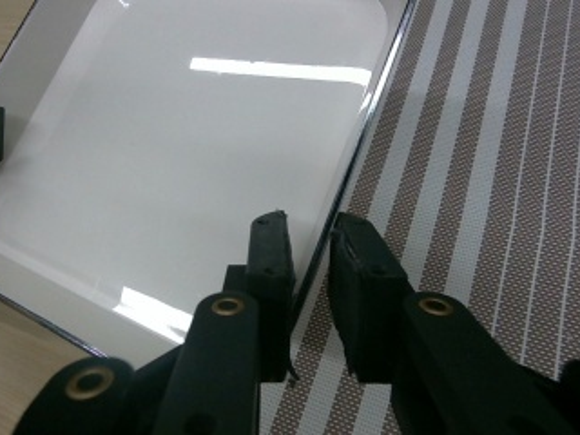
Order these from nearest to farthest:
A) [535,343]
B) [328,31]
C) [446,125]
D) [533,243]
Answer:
1. [328,31]
2. [535,343]
3. [533,243]
4. [446,125]

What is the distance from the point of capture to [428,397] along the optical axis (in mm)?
62

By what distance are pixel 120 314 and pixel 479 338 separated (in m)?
0.106

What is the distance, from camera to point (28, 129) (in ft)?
0.504

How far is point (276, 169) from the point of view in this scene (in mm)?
119

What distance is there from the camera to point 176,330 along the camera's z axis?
0.114 m

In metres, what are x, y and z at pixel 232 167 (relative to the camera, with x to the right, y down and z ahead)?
(-0.018, -0.016, 0.124)

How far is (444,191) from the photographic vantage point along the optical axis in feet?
0.704

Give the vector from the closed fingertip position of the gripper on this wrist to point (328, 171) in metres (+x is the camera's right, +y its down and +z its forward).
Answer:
(0.007, -0.022, 0.001)

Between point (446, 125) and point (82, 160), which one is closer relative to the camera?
point (82, 160)

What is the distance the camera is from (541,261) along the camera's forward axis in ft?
0.628

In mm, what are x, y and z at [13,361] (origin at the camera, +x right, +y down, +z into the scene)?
(-158, 82, 215)

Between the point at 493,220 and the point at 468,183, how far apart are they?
0.078ft

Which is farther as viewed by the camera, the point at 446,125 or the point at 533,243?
the point at 446,125

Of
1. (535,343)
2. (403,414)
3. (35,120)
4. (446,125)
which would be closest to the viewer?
(403,414)

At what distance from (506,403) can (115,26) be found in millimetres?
184

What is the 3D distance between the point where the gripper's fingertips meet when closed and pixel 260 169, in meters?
0.028

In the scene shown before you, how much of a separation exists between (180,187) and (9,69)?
3.41 inches

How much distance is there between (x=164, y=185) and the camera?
12.9cm

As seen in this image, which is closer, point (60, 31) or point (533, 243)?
point (60, 31)

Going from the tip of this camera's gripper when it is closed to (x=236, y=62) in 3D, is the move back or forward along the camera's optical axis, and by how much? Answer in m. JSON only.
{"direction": "forward", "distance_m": 0.029}

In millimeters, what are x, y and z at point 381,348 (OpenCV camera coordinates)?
(17, 25, 76)

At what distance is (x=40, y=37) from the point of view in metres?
0.153

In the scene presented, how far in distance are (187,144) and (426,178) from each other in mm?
141

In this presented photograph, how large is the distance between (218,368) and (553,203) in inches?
8.19

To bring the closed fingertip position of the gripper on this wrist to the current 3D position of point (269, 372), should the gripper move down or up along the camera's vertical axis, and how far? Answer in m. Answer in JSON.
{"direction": "down", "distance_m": 0.022}

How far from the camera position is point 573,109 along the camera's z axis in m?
0.226
